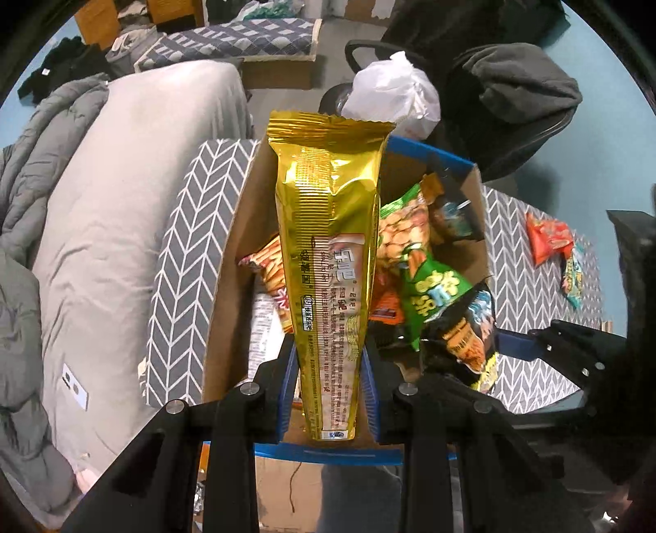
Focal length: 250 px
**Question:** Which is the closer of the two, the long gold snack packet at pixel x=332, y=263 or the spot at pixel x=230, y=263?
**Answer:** the long gold snack packet

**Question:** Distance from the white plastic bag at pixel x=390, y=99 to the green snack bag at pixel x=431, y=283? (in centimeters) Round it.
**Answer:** approx. 51 centimeters

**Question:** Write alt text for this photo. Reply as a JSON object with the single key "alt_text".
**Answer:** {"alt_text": "A black gripper holds a shiny gold packet above a box of colourful snack packets, beside a bed with a grey blanket."}

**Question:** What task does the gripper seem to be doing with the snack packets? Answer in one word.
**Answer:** Sorting

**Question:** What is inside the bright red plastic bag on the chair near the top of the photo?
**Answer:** The bag is white, not red; its contents aren't clear.

